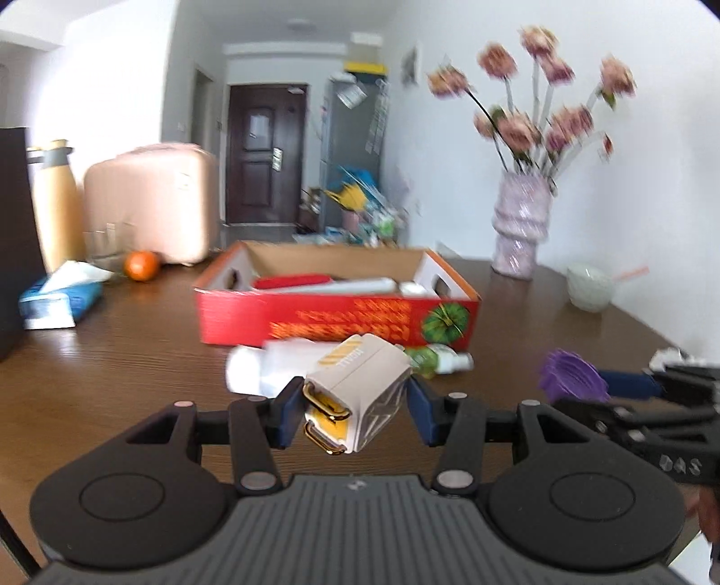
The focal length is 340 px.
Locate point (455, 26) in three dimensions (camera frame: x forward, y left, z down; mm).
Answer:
(1292, -520, -1457)

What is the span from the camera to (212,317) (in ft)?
1.176

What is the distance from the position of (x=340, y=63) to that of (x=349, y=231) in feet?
9.833

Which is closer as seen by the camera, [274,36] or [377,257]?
[377,257]

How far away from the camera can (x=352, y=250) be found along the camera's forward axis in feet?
1.897

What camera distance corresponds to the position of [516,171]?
656 mm

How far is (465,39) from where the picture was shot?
1.216 metres

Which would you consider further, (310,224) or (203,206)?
(310,224)

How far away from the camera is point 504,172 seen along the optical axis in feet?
2.257

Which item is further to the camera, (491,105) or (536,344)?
(491,105)

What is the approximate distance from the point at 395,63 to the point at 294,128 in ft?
7.679

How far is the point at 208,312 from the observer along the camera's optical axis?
0.356 metres

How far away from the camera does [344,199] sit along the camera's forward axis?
9.335 ft

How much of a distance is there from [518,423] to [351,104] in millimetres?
3313

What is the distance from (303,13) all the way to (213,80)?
148.5cm

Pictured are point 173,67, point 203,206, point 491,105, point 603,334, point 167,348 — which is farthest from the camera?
point 173,67

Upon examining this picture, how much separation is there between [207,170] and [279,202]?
4.447m

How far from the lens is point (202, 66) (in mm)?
2816

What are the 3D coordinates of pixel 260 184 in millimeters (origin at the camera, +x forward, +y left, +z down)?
(4616, 1437, -1697)

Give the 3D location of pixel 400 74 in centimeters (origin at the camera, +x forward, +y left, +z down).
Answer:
(233.3, -35.3, -187.6)

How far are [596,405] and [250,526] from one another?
18.4cm

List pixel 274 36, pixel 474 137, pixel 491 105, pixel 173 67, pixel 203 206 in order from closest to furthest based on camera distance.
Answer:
pixel 203 206 < pixel 491 105 < pixel 474 137 < pixel 173 67 < pixel 274 36

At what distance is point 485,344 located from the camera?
1.410 feet
